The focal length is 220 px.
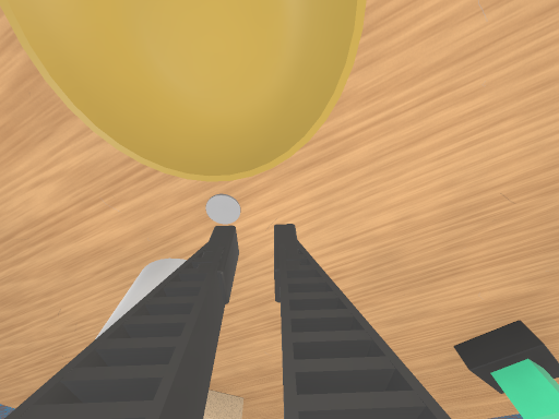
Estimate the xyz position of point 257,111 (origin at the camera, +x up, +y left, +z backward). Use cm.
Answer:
(4.7, 1.1, -10.4)

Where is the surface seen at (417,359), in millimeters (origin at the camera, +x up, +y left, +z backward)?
(-175, -161, -252)

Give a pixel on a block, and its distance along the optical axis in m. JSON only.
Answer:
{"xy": [530, 390], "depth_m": 0.196}

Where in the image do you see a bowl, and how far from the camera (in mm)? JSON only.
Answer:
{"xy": [195, 74], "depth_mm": 97}

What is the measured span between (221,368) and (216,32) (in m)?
0.311

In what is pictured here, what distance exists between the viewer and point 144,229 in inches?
5.78

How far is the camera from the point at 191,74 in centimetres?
9.7

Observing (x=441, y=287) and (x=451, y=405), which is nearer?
(x=441, y=287)

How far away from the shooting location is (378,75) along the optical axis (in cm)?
10.2

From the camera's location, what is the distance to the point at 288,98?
98mm

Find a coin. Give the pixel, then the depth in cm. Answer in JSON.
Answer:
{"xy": [223, 208], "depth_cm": 13.7}

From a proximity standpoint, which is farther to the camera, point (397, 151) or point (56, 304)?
point (56, 304)

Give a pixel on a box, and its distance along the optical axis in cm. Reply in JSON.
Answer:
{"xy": [504, 351], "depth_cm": 20.7}

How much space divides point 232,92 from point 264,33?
0.027 m

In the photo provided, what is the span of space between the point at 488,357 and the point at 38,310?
423 mm

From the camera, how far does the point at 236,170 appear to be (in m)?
0.102

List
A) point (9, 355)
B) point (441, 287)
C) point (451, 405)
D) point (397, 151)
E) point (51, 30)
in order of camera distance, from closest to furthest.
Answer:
point (51, 30) < point (397, 151) < point (441, 287) < point (9, 355) < point (451, 405)

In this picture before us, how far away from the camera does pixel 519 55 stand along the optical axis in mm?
99

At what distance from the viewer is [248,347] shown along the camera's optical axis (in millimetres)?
231

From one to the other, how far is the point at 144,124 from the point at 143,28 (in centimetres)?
3.7

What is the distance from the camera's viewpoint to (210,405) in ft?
0.896
